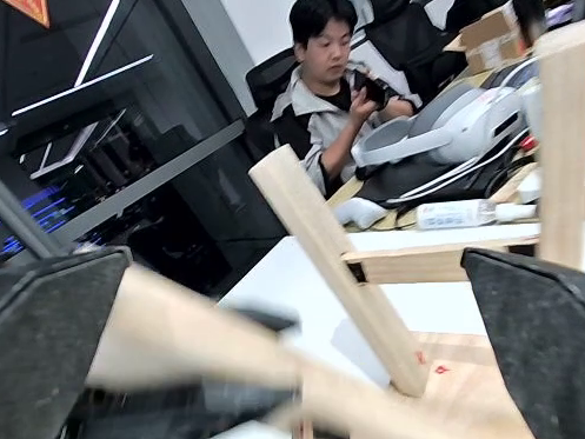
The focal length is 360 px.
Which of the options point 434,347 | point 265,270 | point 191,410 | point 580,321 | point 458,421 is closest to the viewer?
point 580,321

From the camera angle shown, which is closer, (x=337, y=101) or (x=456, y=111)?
(x=456, y=111)

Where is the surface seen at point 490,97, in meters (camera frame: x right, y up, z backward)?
(0.304, 0.188, -0.559)

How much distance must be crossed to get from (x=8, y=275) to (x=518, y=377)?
0.321 feet

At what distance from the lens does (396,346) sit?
0.275m

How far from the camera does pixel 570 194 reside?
0.163 m

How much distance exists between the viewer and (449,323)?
35.2cm

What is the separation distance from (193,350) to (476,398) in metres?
0.232

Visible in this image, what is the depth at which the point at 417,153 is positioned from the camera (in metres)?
0.622

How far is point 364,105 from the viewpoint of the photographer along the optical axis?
38.22 inches

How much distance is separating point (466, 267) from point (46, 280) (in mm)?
94

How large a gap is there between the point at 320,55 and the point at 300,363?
3.403 ft

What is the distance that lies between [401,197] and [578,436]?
581 mm

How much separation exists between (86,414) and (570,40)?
227 mm

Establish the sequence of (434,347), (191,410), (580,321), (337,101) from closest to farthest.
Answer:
(580,321) → (191,410) → (434,347) → (337,101)

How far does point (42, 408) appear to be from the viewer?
0.061 metres

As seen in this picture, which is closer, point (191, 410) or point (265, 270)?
point (191, 410)

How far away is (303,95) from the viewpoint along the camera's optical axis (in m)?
1.150

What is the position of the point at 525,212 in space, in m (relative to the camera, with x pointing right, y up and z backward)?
(0.279, 0.008, -0.429)

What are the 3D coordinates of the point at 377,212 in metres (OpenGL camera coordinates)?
(0.146, 0.012, -0.613)

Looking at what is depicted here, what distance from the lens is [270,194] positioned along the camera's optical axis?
0.864 ft

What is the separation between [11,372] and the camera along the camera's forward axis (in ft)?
0.180

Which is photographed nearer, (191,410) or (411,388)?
(191,410)
